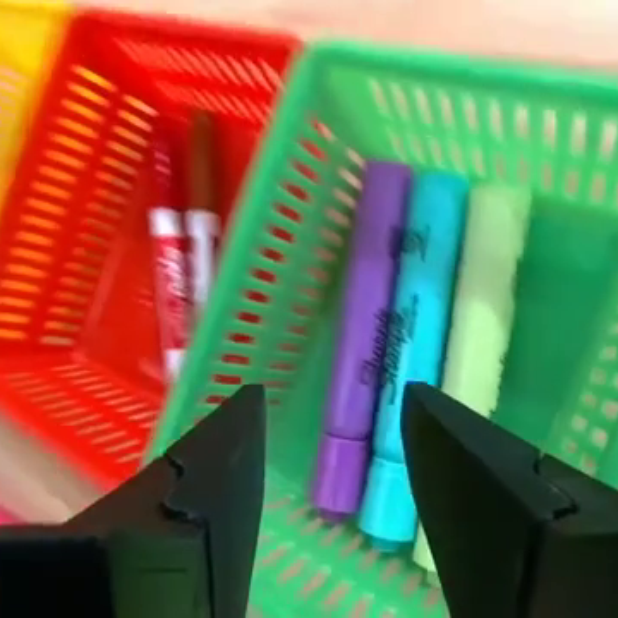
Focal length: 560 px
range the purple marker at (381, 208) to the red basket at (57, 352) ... 6 inches
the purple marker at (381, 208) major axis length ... 5 inches
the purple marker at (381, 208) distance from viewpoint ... 7 inches
